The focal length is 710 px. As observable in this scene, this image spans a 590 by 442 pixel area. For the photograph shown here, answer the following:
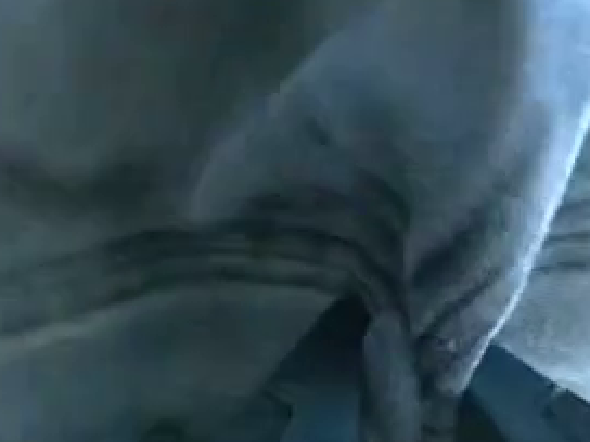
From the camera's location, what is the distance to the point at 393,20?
109mm

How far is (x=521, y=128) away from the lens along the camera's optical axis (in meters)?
0.095

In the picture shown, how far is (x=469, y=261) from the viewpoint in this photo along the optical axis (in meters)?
0.094

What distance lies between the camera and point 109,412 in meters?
0.124

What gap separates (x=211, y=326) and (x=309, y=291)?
0.019 m

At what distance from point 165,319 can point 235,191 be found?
26 mm

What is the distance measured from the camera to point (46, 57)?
0.118 metres

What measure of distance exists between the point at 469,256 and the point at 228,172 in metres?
0.043

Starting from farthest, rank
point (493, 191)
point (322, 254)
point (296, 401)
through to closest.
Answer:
point (322, 254), point (493, 191), point (296, 401)

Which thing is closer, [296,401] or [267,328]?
[296,401]

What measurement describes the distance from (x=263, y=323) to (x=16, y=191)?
0.047m

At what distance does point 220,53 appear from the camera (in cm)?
11.6

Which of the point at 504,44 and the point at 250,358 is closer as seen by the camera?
the point at 504,44

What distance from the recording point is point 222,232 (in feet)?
0.392

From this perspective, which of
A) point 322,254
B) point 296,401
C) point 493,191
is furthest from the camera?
point 322,254

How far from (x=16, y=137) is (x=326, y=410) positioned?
0.252 feet

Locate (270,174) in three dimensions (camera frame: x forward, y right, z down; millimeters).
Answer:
(115, -4, -8)

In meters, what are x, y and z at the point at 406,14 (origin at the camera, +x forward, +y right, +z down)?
(0.109, 0.018, -0.032)

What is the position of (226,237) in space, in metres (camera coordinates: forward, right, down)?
(0.120, -0.011, 0.003)

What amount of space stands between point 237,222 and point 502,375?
5.6 cm

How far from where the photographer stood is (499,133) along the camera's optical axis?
0.096 metres

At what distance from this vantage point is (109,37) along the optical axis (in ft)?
0.387

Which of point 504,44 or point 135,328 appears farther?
point 135,328
